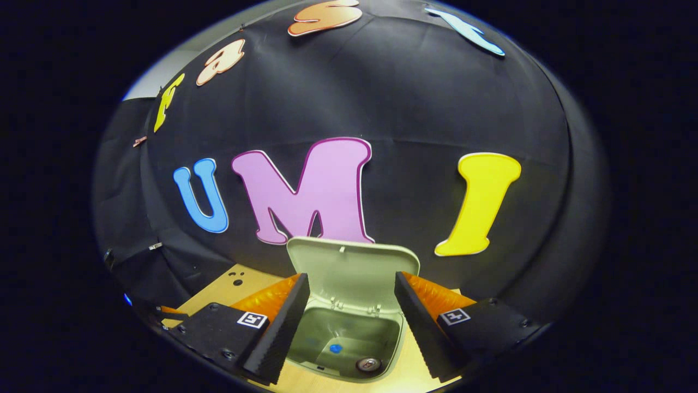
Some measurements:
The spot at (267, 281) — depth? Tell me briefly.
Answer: Roughly 670 mm.
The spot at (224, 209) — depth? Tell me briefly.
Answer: Roughly 454 mm.
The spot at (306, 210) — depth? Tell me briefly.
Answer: Roughly 383 mm.
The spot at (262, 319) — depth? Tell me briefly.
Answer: Roughly 63 mm.
